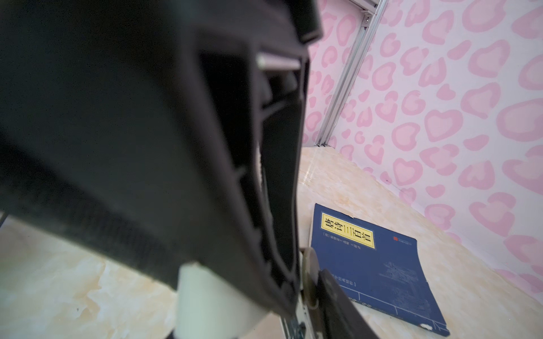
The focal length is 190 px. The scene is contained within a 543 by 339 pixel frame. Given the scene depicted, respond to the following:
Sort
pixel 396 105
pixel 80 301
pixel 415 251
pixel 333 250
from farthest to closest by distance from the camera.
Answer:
pixel 396 105 > pixel 415 251 > pixel 333 250 > pixel 80 301

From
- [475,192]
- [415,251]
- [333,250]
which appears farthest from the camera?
[475,192]

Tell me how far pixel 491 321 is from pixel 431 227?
18.5 cm

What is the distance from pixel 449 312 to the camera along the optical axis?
0.272 m

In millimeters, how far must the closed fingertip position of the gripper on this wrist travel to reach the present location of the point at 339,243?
241

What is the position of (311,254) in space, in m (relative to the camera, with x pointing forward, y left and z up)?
(0.095, -0.021, -0.039)

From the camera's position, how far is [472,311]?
282 millimetres

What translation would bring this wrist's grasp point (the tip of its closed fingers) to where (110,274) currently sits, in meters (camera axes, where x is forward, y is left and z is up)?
(0.109, 0.169, -0.054)

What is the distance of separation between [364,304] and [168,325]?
0.229m

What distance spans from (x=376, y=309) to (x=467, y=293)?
0.195 m

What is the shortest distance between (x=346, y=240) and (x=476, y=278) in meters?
0.259

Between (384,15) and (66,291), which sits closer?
(66,291)

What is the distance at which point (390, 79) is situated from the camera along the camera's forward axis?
55.1 cm

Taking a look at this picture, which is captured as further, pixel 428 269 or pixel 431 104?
pixel 431 104

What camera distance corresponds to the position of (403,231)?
395 mm

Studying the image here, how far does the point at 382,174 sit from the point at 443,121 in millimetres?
189

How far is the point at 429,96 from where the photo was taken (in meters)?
0.476

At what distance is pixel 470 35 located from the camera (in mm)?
412

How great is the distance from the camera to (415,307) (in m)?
0.252

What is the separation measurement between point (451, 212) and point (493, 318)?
0.224 m

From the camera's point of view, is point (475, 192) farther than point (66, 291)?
Yes

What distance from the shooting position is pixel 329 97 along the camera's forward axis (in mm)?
674

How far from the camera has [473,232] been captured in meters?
0.420

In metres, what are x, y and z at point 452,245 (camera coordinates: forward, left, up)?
(0.398, -0.383, -0.149)

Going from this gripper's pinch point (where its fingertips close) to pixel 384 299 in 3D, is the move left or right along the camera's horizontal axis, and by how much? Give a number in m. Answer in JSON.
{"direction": "right", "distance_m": 0.152}

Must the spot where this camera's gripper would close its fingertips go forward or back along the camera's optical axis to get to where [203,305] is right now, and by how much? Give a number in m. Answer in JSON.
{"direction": "back", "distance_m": 0.047}

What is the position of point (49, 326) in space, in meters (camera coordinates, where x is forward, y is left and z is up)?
(0.162, 0.188, -0.125)
